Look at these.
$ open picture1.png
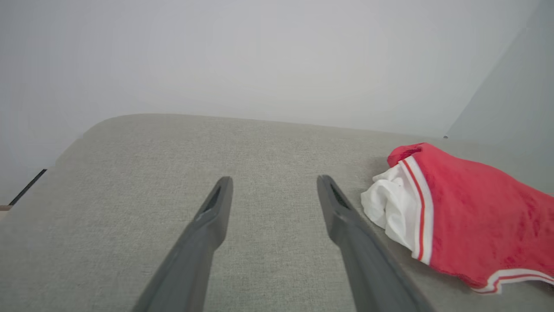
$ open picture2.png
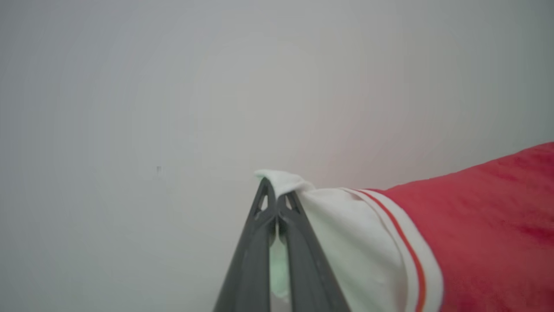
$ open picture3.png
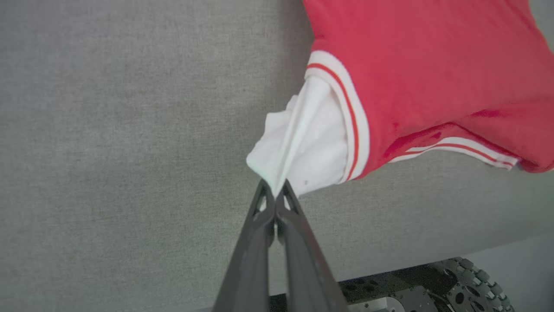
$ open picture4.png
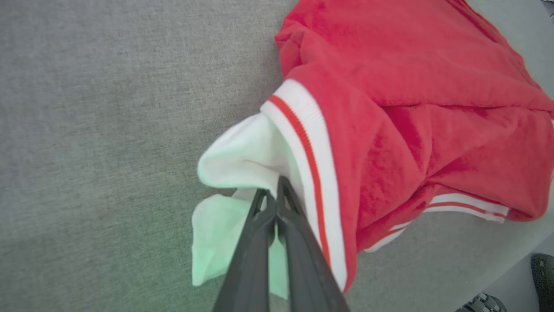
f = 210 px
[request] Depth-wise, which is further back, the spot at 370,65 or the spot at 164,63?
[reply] spot at 370,65
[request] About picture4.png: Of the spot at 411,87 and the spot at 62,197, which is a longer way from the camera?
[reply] spot at 411,87
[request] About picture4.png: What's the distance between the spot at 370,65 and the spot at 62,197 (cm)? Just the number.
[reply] 20.5
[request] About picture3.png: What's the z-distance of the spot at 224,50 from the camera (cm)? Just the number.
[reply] 18.3
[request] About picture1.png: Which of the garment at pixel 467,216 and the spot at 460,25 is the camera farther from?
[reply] spot at 460,25
